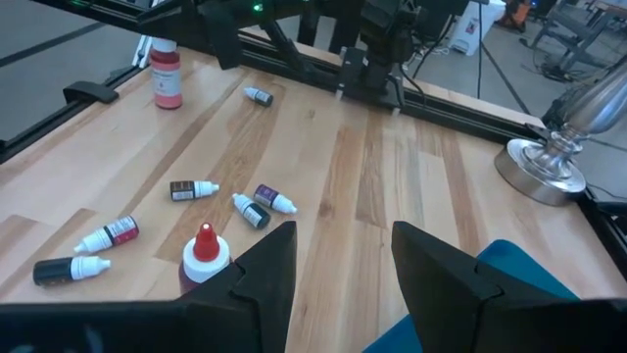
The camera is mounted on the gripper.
in-hand camera vertical offset from the gripper axis to the bottle at (164, 55)	up 6.0 centimeters
the bottle at (164, 55) lateral position vs fingertips	left 19.5 centimeters
fingertip approach distance the bottle at (164, 55)	32.1 centimeters
